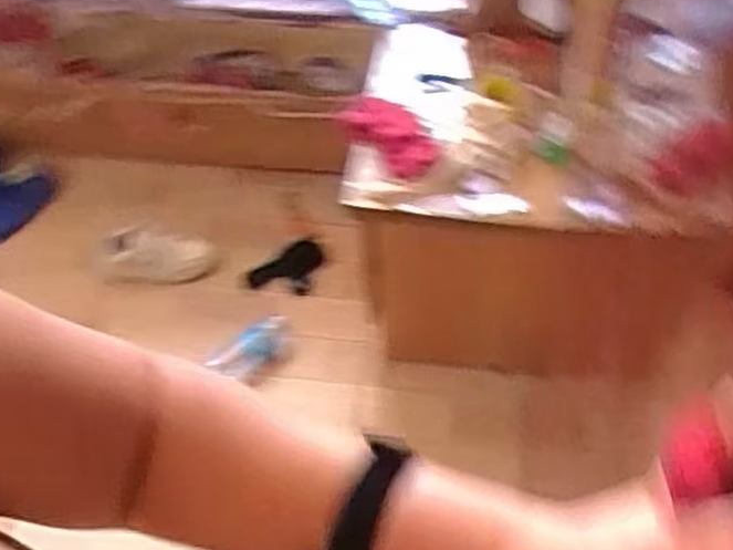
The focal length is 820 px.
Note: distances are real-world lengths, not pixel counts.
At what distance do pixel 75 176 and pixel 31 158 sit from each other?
0.11m

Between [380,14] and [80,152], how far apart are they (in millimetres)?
896

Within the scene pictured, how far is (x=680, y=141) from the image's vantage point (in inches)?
53.60

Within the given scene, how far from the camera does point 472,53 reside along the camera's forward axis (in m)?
1.54

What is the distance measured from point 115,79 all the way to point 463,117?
2.951ft

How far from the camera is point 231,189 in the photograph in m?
2.02

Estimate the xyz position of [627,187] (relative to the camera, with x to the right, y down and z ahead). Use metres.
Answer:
(0.409, -0.137, 1.249)

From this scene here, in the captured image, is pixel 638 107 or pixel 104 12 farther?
pixel 104 12

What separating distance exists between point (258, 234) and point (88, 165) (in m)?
0.48

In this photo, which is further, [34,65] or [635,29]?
[34,65]

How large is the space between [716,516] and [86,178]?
6.623 ft

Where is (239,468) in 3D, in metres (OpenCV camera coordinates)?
(-0.054, 0.083, 0.356)

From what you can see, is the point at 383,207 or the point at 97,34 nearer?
the point at 383,207

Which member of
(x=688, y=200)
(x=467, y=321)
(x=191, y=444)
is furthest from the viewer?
(x=467, y=321)

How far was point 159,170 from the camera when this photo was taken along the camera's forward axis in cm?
206.1

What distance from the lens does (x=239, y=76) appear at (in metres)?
1.80

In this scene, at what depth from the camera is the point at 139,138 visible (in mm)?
2044

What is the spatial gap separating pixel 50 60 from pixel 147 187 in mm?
344

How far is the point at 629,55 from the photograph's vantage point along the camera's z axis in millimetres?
1585

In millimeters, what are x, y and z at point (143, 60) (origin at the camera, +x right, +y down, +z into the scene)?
(-472, -458, 1824)

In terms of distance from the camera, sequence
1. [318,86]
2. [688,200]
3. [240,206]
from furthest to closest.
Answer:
[240,206] > [318,86] > [688,200]

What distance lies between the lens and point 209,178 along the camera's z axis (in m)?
2.03

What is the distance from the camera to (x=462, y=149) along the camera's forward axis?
1309 mm
